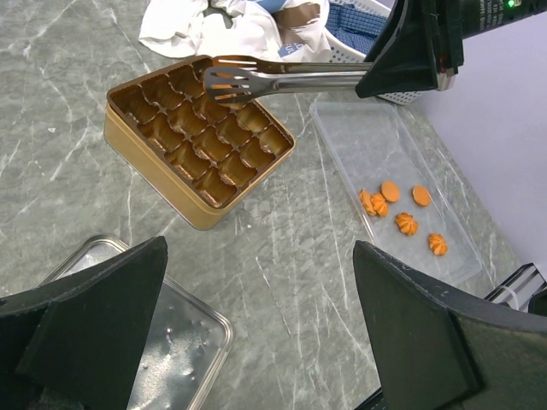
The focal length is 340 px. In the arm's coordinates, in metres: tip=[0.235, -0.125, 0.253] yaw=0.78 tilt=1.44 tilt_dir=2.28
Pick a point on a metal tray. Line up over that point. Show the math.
Metal tray: at (191, 337)
Going straight down, the gripper lands at: (158, 335)
Offset right in the picture ≈ 0.033 m
Offset up in the picture ≈ 0.001 m
Picture right, in the arm's axes = (cos(yaw), sin(yaw)) = (cos(0.78), sin(0.78)) = (0.711, 0.703)
Picture up, in the arm's axes = (-sin(yaw), cos(yaw)) = (-0.703, 0.711)
Move = offset right × picture right + offset up × picture up = 0.033 × (0.711, 0.703) + 0.001 × (-0.703, 0.711) = (0.023, 0.024) m
Target = tip + move = (0.235, -0.125) + (0.023, 0.024) = (0.258, -0.101) m
Length of the move = √(0.023² + 0.024²) = 0.033 m
Lined up to begin with (within 0.02 m)? 0.033 ≥ 0.02, so no
